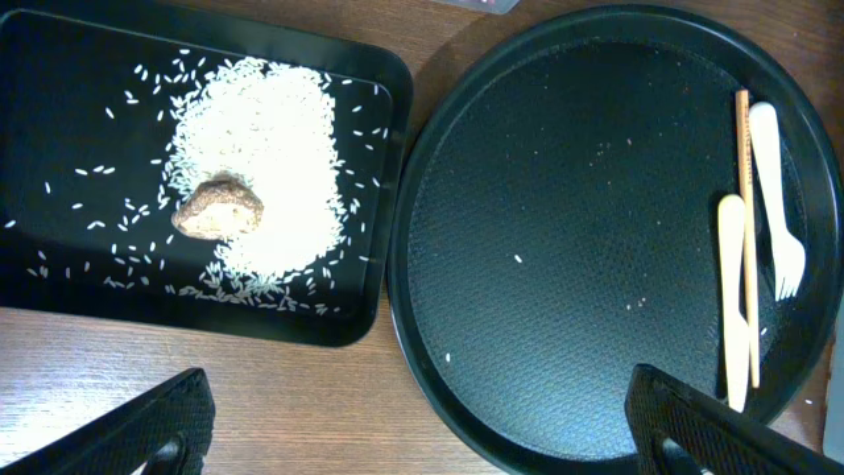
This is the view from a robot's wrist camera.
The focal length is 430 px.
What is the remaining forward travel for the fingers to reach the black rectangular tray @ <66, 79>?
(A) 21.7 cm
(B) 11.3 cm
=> A
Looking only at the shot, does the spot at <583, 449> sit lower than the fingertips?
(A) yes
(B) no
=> A
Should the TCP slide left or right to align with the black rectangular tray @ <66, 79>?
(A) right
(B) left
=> B
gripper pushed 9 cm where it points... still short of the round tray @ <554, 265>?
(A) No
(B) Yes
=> B
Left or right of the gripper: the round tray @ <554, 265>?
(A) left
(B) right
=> B
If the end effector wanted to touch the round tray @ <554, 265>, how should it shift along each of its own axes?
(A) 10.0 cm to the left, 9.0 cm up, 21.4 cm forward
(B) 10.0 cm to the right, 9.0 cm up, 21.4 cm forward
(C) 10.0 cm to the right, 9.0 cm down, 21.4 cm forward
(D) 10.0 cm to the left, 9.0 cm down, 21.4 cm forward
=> C
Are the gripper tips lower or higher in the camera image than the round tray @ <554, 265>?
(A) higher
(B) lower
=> B
